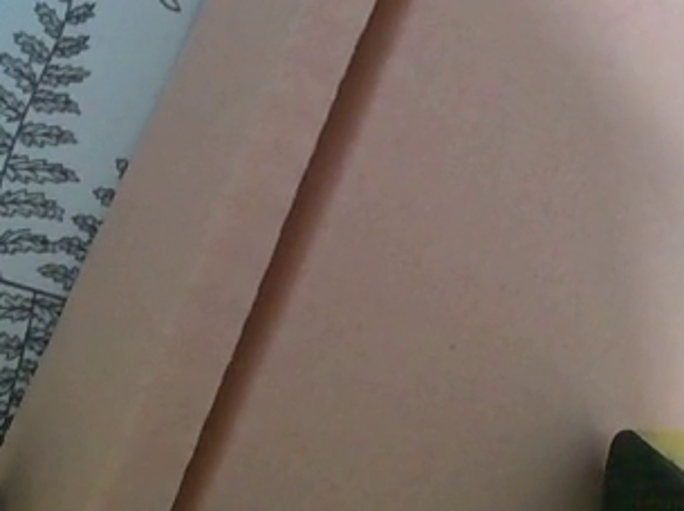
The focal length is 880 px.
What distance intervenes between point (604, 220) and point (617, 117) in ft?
0.035

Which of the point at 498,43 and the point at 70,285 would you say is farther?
the point at 70,285

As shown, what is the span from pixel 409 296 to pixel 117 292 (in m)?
0.029

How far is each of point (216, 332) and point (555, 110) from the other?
0.133ft

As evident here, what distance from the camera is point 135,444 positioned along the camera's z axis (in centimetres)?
7.2

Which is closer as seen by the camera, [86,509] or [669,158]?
[86,509]

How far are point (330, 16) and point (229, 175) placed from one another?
17 mm

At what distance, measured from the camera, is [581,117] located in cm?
9.0

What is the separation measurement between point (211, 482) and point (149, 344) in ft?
0.043

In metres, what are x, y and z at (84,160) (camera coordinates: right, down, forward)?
(-0.032, -0.012, 0.104)

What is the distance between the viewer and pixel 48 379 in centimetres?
9.5

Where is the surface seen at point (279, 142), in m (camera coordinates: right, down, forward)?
(-0.005, -0.010, 0.075)

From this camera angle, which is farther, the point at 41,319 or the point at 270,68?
the point at 41,319

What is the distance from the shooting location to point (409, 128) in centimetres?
8.1

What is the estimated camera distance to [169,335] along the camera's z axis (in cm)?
7.3

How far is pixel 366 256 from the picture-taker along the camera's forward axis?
0.081m

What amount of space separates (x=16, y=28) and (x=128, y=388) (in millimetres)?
49

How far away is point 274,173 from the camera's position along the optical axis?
7.5 cm

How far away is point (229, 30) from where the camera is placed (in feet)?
0.297

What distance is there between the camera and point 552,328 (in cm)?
9.2

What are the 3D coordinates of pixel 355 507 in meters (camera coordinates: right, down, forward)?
(0.001, 0.023, 0.084)
